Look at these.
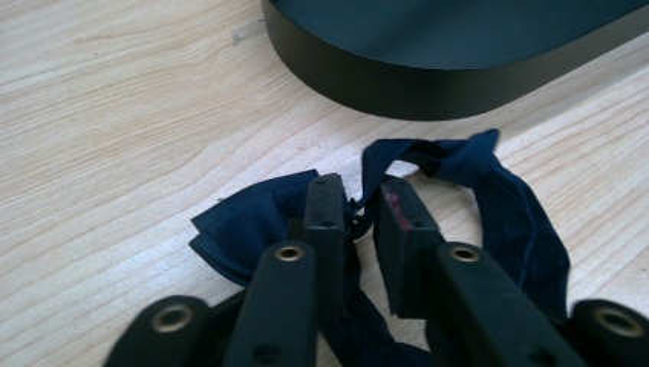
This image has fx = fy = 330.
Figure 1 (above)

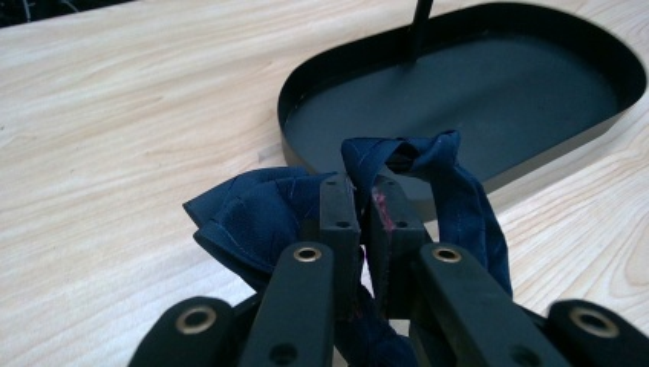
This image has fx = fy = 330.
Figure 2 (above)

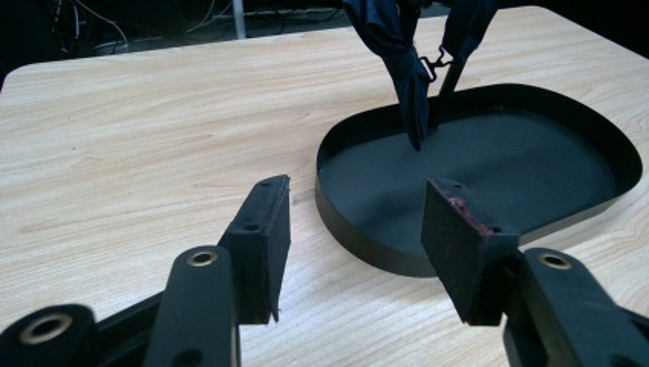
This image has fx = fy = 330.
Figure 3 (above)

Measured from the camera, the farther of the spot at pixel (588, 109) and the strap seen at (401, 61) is the spot at pixel (588, 109).
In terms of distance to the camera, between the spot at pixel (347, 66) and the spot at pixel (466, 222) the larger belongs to the spot at pixel (347, 66).
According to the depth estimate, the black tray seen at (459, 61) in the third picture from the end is 5 inches from the camera.
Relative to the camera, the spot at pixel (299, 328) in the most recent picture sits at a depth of 8 inches.
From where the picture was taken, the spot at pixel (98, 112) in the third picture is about 12 inches away.
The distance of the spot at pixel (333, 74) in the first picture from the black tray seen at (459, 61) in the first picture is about 2 inches.
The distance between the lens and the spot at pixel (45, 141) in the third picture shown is 11 inches.
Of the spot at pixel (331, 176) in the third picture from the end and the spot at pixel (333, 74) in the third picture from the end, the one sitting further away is the spot at pixel (333, 74) in the third picture from the end.
